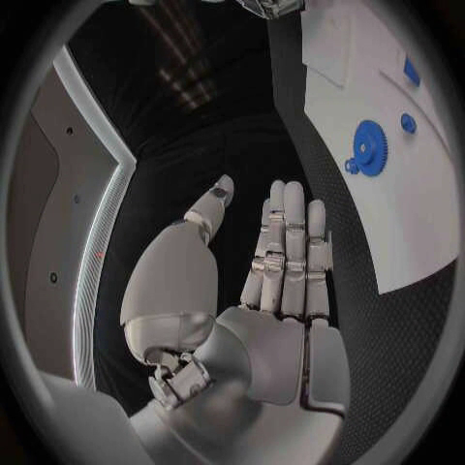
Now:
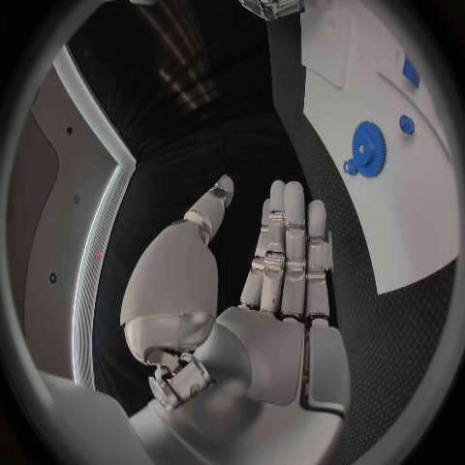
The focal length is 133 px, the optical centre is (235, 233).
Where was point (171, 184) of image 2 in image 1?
[172, 184]
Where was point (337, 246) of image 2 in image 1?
[338, 246]
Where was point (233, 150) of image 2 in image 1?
[234, 150]
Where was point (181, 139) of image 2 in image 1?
[181, 139]
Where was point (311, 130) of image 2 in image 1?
[312, 129]
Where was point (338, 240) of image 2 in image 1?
[339, 240]
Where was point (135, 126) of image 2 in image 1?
[135, 126]
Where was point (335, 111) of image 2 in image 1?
[336, 110]
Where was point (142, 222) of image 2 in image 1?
[143, 222]
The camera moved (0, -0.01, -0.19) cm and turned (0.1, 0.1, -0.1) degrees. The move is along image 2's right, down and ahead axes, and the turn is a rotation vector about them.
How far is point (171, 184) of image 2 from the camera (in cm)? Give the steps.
Match in image 1: (172, 184)
Lens distortion: too large to triangulate
Estimated depth ≈ 107.9 cm
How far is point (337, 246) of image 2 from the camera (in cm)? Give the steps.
Match in image 1: (338, 246)
Lens distortion: too large to triangulate
Estimated depth ≈ 24.5 cm
